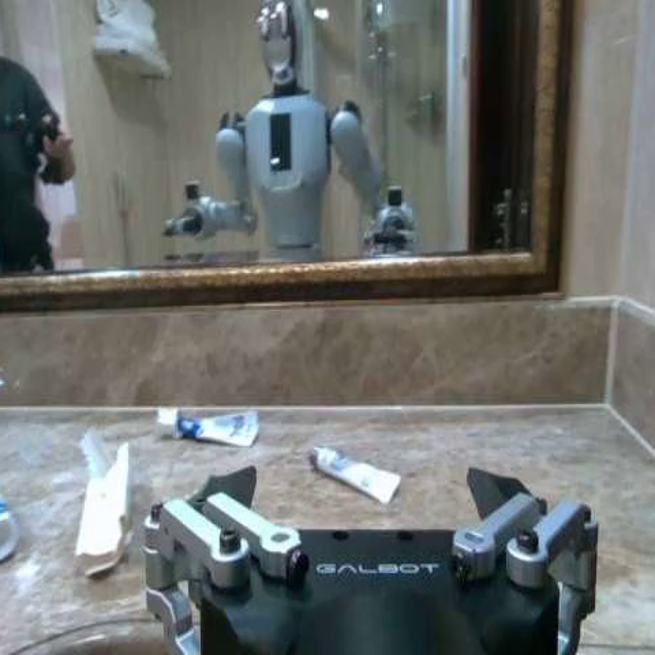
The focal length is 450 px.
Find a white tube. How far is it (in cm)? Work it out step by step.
Position in the image: (356, 475)
Opposite edges: (310, 456), (396, 491)
Span in the image = √((396 - 310)² + (491 - 456)²) = 93 px
Physical span ≈ 11.2 cm
Distance from the camera = focal length × physical span / span in the image = 450 × 11.2 / 93 = 54.2 cm
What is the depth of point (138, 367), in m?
0.730
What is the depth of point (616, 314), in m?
0.614
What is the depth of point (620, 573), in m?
0.397
